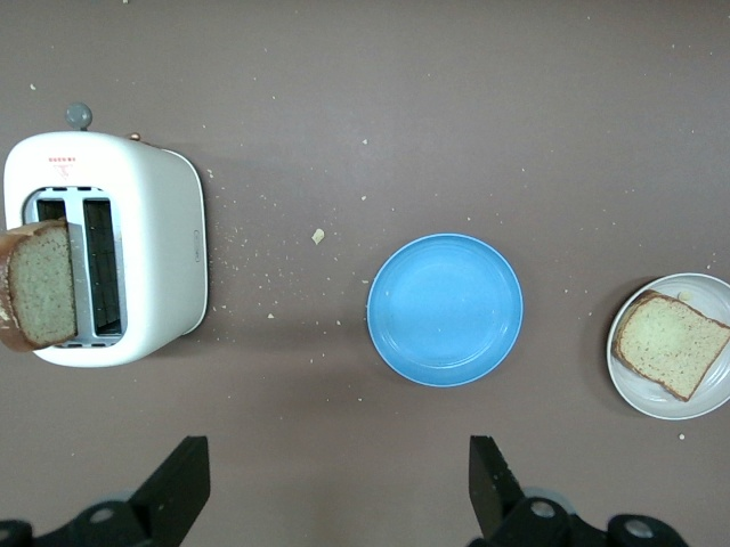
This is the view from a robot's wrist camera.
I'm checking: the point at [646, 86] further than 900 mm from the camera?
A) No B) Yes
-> A) No
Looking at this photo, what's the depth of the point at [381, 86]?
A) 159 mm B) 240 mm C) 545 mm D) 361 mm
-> C) 545 mm
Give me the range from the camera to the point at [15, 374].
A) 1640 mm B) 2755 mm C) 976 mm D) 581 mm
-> D) 581 mm
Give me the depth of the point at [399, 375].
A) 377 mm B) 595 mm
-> B) 595 mm
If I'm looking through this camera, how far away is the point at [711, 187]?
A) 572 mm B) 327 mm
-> A) 572 mm
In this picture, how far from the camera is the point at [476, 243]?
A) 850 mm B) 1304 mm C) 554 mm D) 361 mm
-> C) 554 mm
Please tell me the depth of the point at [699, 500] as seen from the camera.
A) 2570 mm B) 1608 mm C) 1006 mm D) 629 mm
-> D) 629 mm
